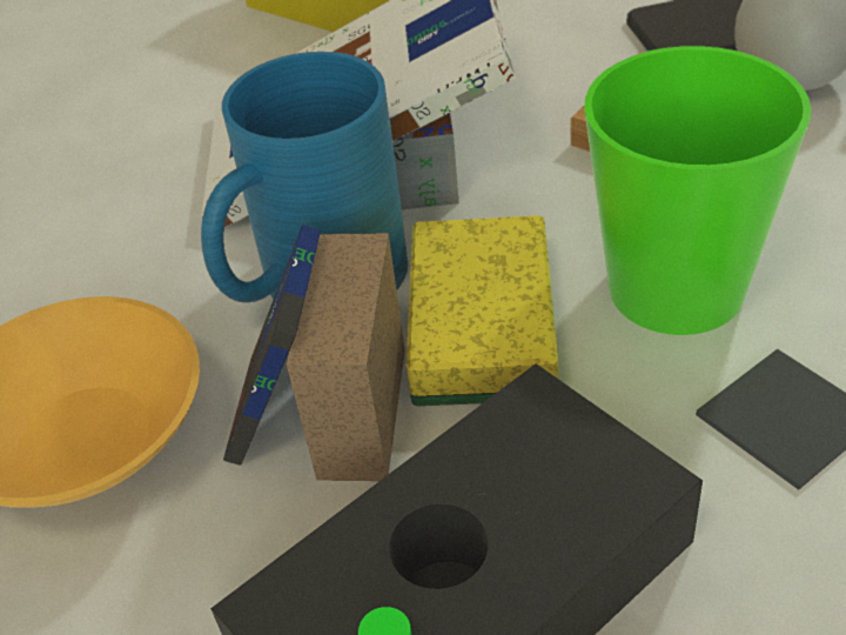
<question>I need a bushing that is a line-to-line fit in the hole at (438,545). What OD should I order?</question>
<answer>~0.03 m</answer>
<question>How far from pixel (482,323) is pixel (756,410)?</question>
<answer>~0.12 m</answer>
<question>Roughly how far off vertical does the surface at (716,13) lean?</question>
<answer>~90 degrees</answer>
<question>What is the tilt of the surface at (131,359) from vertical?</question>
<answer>~45 degrees</answer>
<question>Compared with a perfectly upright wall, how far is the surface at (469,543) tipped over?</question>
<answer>~0 degrees</answer>
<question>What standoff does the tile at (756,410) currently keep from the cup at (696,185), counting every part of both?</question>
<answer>~0.03 m</answer>
